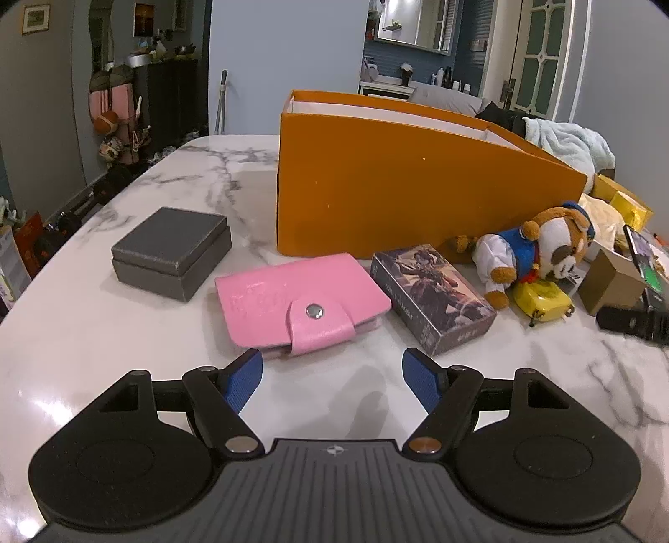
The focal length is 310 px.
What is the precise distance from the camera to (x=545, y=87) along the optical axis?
1.145 metres

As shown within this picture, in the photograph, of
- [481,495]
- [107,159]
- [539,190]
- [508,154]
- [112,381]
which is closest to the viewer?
[481,495]

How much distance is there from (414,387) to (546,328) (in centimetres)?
17.4

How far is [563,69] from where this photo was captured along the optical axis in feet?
2.766

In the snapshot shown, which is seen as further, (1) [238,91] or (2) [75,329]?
(1) [238,91]

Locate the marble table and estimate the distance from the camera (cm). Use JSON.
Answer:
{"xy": [104, 326], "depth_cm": 17.6}

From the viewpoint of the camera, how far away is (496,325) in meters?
0.220

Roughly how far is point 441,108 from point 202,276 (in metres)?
0.980

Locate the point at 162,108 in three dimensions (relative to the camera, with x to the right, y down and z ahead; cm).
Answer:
(-163.5, -162.0, 228.3)

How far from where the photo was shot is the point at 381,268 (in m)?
0.225

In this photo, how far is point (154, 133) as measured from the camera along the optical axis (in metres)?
2.269

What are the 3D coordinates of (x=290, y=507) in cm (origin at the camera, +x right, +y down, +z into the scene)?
(-0.8, 3.9, 4.3)

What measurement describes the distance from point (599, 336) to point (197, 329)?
347 mm

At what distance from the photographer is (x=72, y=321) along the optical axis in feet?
0.564

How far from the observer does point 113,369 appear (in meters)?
0.152

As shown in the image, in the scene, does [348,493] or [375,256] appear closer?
[348,493]

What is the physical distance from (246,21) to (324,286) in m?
1.906

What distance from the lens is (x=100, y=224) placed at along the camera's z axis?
10.89 inches
